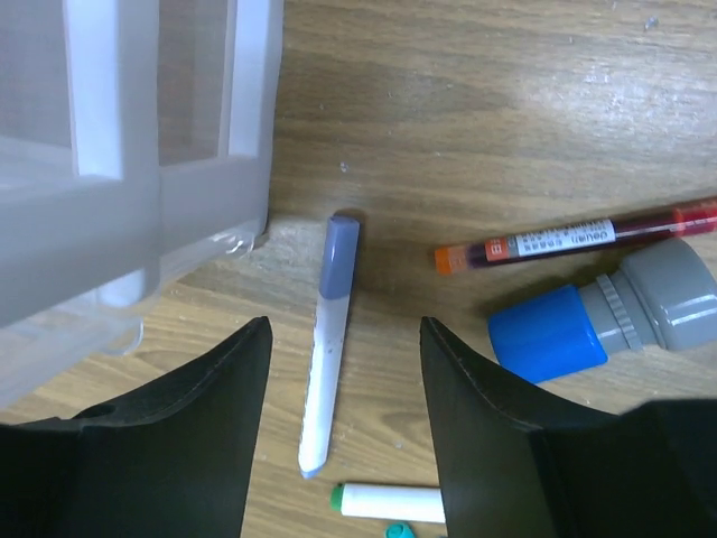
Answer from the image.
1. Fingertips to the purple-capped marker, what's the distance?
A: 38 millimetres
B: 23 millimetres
A
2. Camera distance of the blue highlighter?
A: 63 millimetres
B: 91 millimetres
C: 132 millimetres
C
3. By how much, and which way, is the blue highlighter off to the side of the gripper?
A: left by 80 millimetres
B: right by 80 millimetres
B
